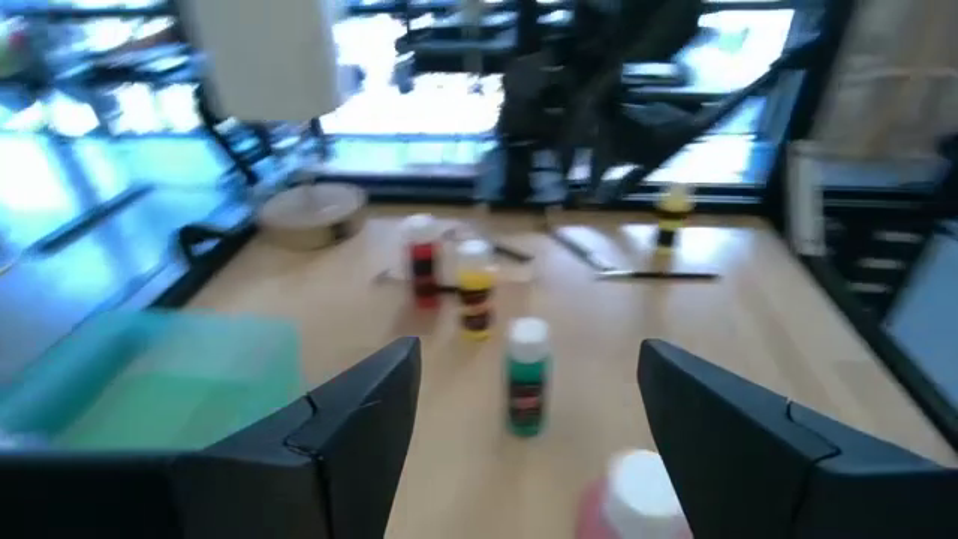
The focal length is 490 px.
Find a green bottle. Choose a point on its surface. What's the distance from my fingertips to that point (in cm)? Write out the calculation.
Where the fingertips would meet: pixel (528, 359), depth ≈ 11.0 cm
Green bottle: pixel (526, 379), depth ≈ 35.4 cm
Forward = object depth − fingertip depth = 35.4 − 11.0 = 24.4 cm
Right of the fingertips ≈ 2.1 cm
Down from the fingertips ≈ 5.8 cm
Distance = √(forward² + right² + down²) = √(24.4² + 2.1² + 5.8²) = 25.2 cm
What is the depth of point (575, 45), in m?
0.365
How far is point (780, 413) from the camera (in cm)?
7.0
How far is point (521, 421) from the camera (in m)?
0.379
